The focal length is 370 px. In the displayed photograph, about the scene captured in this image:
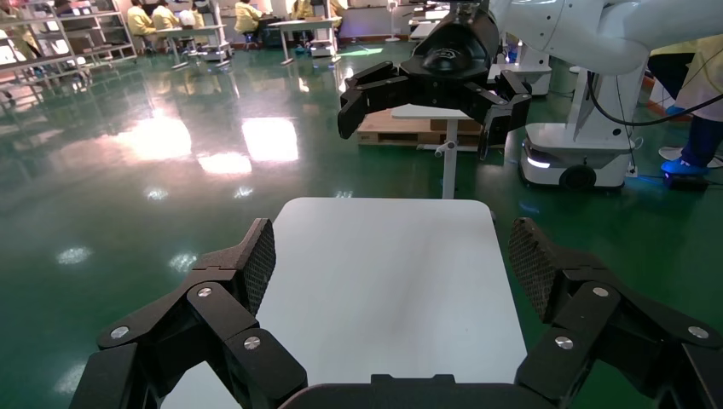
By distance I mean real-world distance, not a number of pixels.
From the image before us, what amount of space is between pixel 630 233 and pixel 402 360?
1653mm

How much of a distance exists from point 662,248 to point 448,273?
146.5 centimetres

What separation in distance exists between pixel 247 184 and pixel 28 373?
1397 mm

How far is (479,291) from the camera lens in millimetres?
706

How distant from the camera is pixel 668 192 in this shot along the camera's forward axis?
2.037 metres

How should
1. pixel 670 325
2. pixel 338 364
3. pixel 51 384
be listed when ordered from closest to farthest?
1. pixel 670 325
2. pixel 338 364
3. pixel 51 384

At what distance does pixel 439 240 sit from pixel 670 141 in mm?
2723

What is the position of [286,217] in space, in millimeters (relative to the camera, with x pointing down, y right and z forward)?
(21, -184, 904)

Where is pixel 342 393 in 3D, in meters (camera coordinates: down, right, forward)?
(0.036, -0.004, 0.072)

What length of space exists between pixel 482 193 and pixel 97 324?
1905 millimetres

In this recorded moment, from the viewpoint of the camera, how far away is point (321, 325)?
25.03 inches

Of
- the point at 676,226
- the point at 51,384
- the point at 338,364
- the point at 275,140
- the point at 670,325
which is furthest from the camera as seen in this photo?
the point at 275,140

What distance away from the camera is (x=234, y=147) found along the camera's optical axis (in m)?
2.892

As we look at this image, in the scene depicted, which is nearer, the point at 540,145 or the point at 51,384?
the point at 51,384

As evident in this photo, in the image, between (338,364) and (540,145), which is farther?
(540,145)

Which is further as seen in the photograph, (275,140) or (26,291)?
(275,140)

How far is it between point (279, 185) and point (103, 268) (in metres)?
1.048

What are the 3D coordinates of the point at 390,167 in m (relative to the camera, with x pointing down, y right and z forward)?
(-0.286, 0.196, 2.558)

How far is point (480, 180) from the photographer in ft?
7.082

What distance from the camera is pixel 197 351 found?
0.340 ft

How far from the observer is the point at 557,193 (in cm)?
201.9

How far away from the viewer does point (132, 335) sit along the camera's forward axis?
0.092 metres

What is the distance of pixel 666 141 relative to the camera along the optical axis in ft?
8.512
